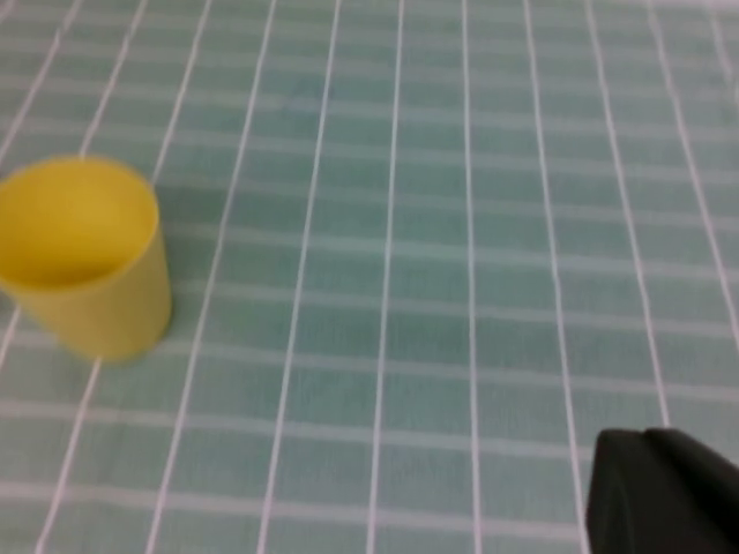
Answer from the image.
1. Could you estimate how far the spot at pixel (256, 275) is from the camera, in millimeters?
392 mm
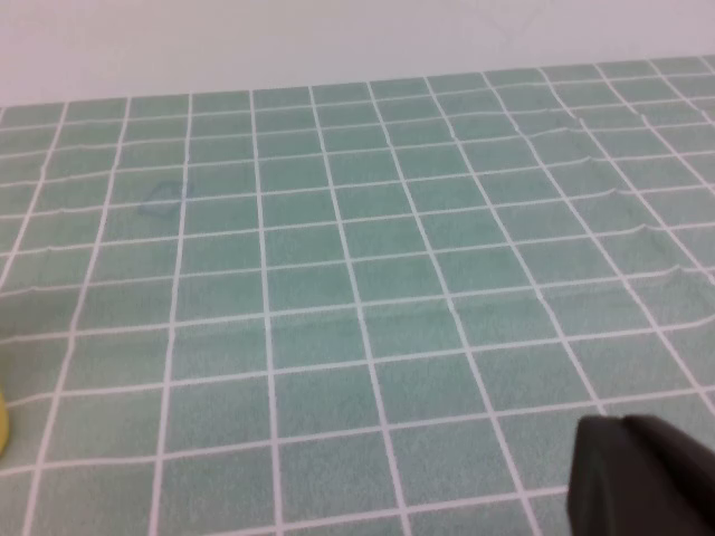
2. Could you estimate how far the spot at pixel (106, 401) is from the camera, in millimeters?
312 mm
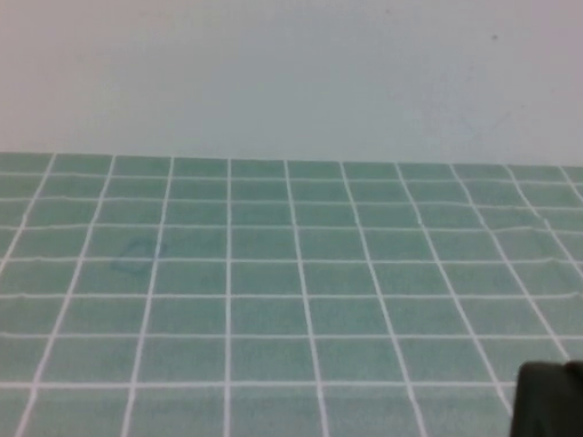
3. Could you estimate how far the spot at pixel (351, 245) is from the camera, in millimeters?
494 mm
